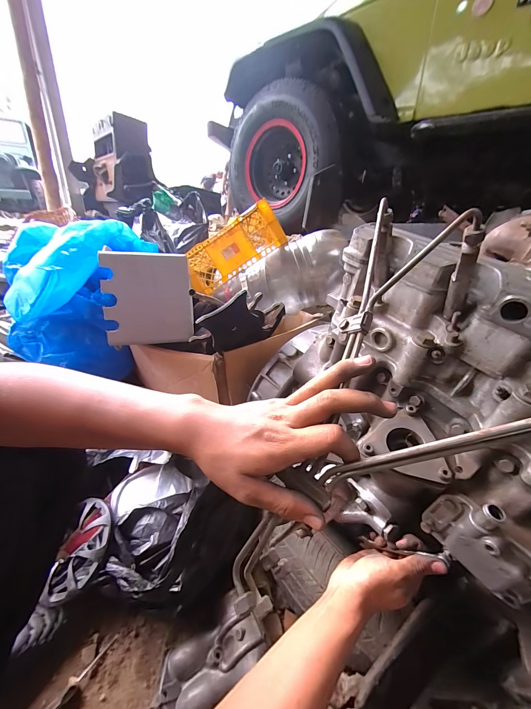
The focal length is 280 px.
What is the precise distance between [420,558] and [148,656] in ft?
1.60

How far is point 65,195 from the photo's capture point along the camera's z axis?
1.84 meters

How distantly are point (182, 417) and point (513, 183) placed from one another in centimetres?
202.7

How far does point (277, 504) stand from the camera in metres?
0.22

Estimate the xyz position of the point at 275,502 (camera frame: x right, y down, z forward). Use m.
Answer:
(0.008, 0.116, 0.220)

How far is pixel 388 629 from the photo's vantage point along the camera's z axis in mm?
438

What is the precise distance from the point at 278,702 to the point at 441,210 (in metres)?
1.09

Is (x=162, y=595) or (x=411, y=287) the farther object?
(x=162, y=595)

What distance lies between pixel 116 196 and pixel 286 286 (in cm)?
118.3

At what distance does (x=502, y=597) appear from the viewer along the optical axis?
1.034 feet

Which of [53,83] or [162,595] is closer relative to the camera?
[162,595]

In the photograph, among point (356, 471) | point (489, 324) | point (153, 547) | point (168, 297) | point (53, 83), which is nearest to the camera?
point (356, 471)

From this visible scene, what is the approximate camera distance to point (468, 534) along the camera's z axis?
1.021ft

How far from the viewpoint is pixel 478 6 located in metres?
1.05

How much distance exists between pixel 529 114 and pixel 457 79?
12.45 inches

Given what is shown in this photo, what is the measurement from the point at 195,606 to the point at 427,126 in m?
1.80

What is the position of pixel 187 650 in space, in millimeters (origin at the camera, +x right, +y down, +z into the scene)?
(-128, 487, 461)

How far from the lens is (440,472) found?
0.32 meters

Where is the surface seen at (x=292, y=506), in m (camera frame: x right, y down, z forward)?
(0.021, 0.118, 0.218)

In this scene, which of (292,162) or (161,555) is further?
(292,162)

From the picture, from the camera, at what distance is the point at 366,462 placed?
216 mm

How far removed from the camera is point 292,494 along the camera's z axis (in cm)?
22.4

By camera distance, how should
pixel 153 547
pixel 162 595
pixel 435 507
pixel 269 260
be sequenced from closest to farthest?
pixel 435 507 < pixel 162 595 < pixel 153 547 < pixel 269 260
